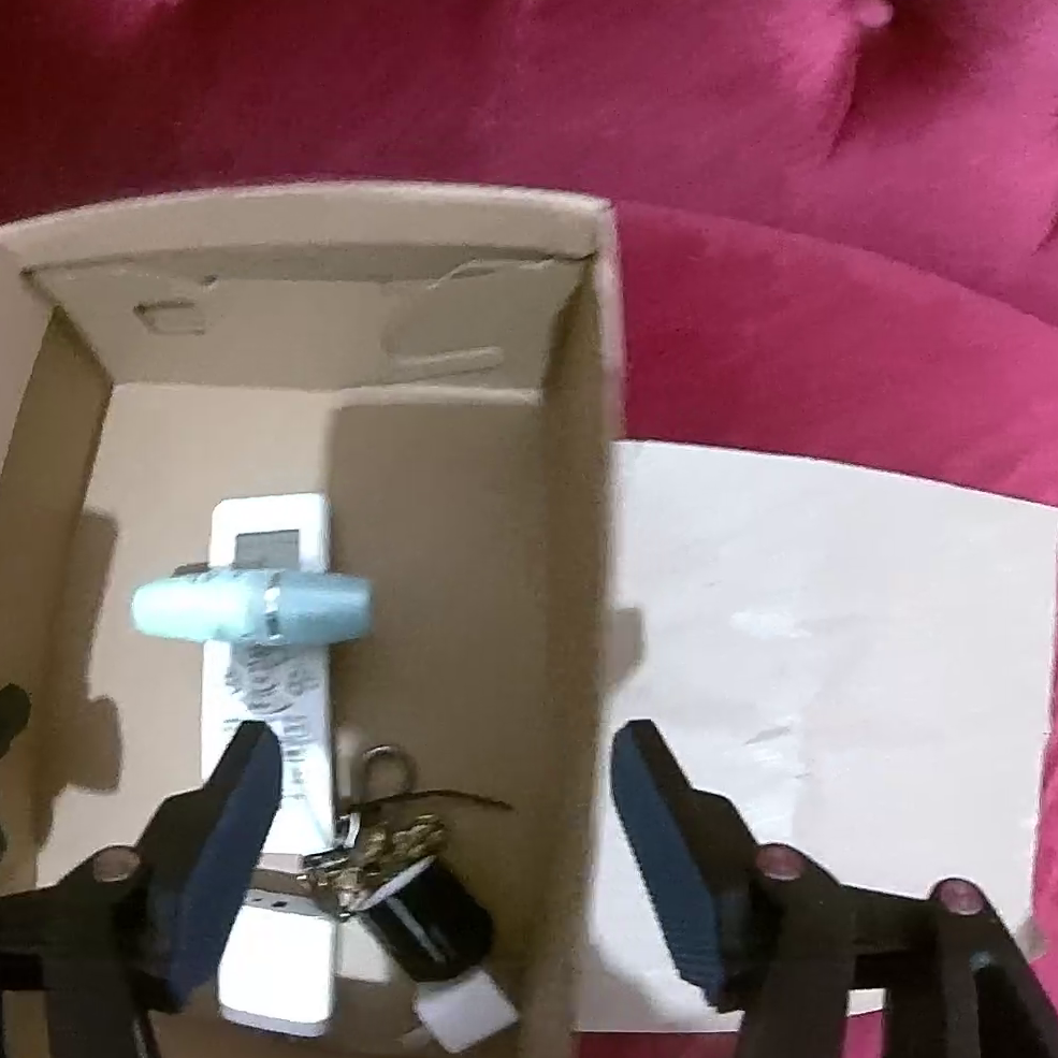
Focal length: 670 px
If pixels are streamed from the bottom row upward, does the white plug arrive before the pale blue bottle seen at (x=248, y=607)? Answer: yes
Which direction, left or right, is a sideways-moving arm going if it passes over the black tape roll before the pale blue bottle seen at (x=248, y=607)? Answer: left
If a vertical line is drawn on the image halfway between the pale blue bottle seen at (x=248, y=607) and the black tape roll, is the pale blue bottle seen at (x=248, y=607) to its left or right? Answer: left
